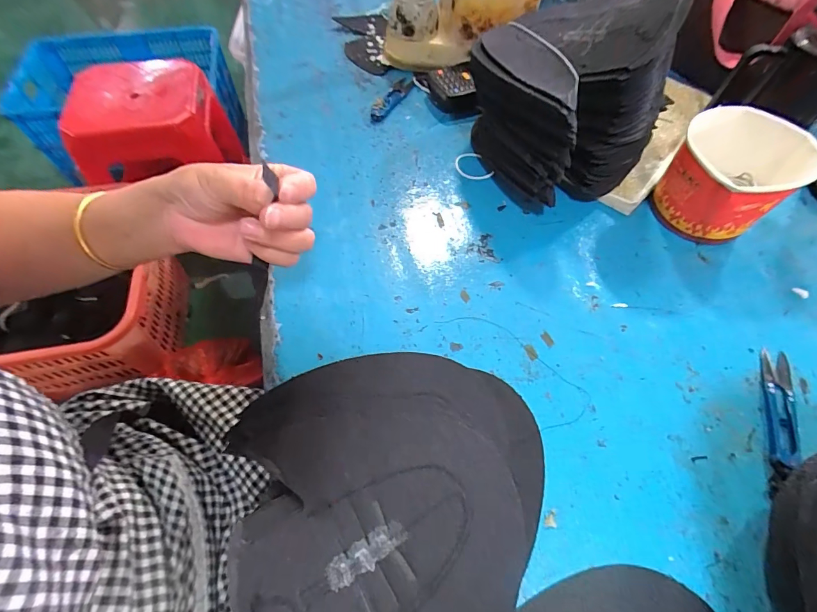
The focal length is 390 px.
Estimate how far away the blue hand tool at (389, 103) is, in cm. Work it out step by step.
Opposite edges: (412, 77), (370, 120)
True size parallel to the image plane ≈ 7.8 cm
Size in the image = √((412 - 370)² + (120 - 77)²) = 60 px
Distance = focal length · true size / size in the image = 390 · 7.8 / 60 = 50.7 cm
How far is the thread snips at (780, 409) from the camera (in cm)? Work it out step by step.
Opposite edges: (778, 352), (790, 468)
True size parallel to the image plane ≈ 9.5 cm
Size in the image = √((790 - 778)² + (468 - 352)²) = 117 px
Distance = focal length · true size / size in the image = 390 · 9.5 / 117 = 31.7 cm
